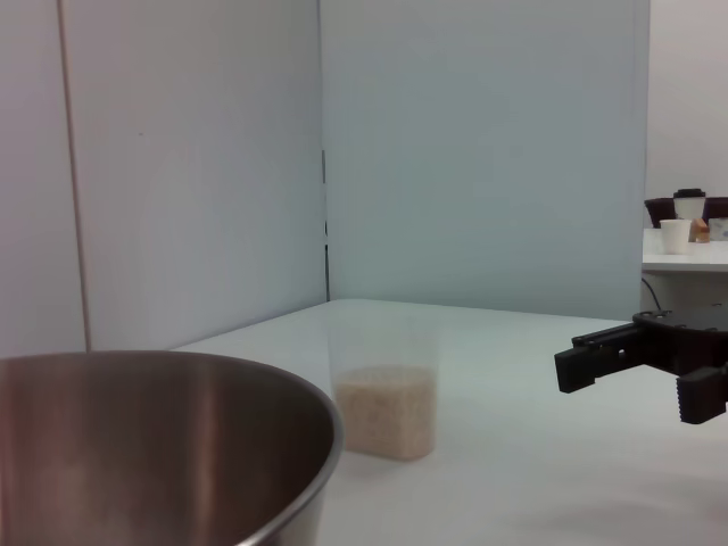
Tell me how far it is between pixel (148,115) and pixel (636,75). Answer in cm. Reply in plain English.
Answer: Straight line: 52.0cm.
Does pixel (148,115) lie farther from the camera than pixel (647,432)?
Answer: Yes
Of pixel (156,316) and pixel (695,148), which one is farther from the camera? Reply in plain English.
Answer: That's pixel (695,148).
